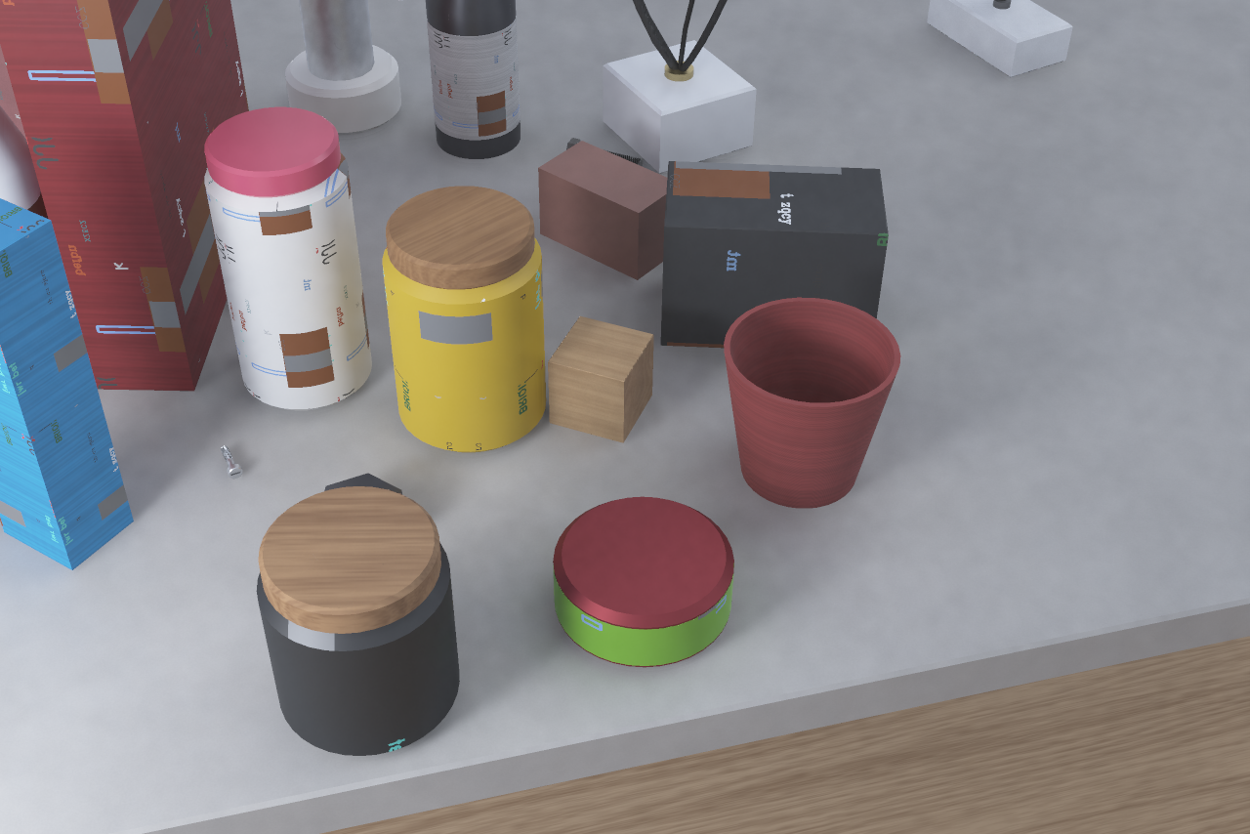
From where the picture was taken, point (185, 140) is about 0.843 m away.
Comparing point (1174, 350) with the jar at (289, 256), the nearer to the camera is the jar at (289, 256).
From where the picture was taken, point (307, 444) is about 0.839 m away.
The box at (766, 242) has a depth from the camera of 0.856 m.
From the lens, point (462, 509) is about 0.803 m away.
Point (938, 682) is at a depth of 0.736 m.
The real-world distance between the jar at (289, 256) and the box at (766, 242) is approximately 0.256 m.
